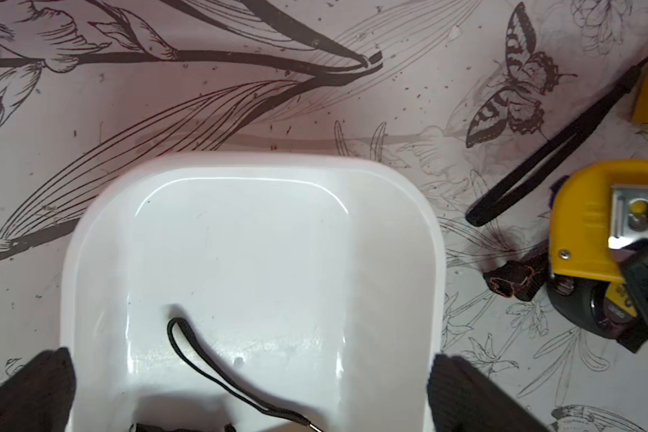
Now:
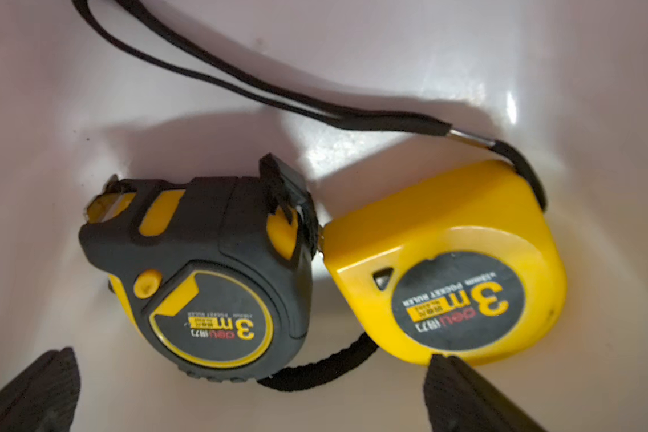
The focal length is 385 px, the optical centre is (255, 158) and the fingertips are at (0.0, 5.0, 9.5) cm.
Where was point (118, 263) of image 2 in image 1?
out of view
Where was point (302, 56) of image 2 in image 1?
[255, 375]
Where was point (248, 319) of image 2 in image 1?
out of view
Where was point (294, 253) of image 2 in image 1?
out of view
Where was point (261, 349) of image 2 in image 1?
out of view
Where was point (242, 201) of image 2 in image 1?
out of view
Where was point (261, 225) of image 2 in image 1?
out of view
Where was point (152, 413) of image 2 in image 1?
out of view
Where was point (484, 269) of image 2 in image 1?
out of view
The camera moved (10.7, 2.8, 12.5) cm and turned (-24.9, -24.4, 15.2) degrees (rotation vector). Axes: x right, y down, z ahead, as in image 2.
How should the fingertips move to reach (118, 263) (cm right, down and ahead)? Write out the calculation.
Match in image 1: out of view, so can't triangulate
Depth ≈ 11.4 cm
Right of the camera ≈ -4.0 cm
Down from the camera ≈ 2.9 cm
Offset = (right, down, depth) - fingertips = (-4.0, 2.9, 11.4) - (0.0, 5.0, 9.5) = (-4.0, -2.1, 1.9) cm
Between the fingers? no
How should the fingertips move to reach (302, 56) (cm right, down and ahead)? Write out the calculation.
Match in image 1: (255, 375)
Lens distortion: small
With the camera's turn undone = (255, 375) rotated by (24.9, 24.4, -15.2) degrees = (455, 171)
Parallax in x = 455 - 302 = 153 px
Pixels from centre = 455 - 255 = 200 px
Depth = (focal length × move right - pixels from centre × move ahead) / parallax = (385 × 10.7 - 200 × 12.5) / 153 = (4119.5 - 2500) / 153 = 1619.5 / 153 = 10.6 cm
Right of the camera ≈ 1.3 cm
Down from the camera ≈ -2.6 cm
Offset = (right, down, depth) - fingertips = (1.3, -2.6, 10.6) - (0.0, 5.0, 9.5) = (1.3, -7.6, 1.1) cm
Between the fingers? no
